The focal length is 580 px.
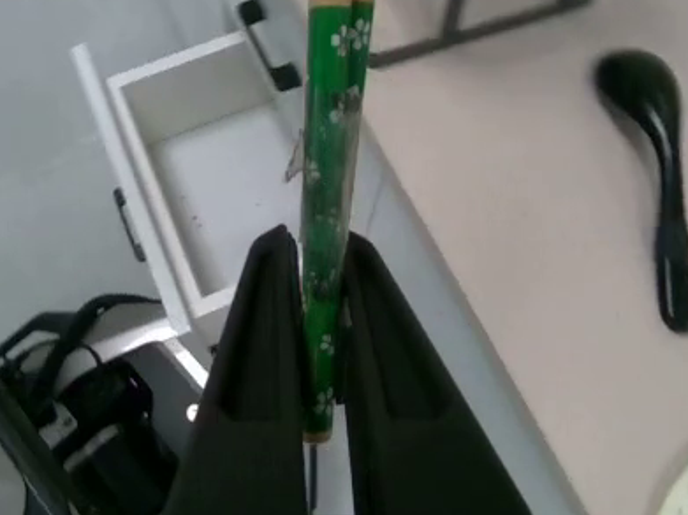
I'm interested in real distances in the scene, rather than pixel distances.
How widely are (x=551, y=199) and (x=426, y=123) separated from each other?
8.1 cm

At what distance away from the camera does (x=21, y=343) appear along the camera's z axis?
0.896m

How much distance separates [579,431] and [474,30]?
0.773 ft

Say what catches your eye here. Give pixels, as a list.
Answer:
- chopsticks (331, 155)

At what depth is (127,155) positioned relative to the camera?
2.004 ft

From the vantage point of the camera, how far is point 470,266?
1.030ft

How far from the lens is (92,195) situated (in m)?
1.147

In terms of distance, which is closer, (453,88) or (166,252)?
(453,88)

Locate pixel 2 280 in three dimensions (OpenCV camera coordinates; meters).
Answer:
(-0.707, 0.048, 1.100)

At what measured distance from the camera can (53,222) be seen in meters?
1.133

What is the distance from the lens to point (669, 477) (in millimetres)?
286

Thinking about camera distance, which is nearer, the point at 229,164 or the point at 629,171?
the point at 629,171

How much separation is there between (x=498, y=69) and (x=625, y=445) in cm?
22.0

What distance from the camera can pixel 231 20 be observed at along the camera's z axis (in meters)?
0.717

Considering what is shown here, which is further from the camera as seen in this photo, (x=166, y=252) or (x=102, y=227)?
(x=102, y=227)

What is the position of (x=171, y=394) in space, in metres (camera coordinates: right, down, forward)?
(-0.255, 0.203, 0.815)

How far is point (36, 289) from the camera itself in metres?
1.095

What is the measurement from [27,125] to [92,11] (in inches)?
12.22
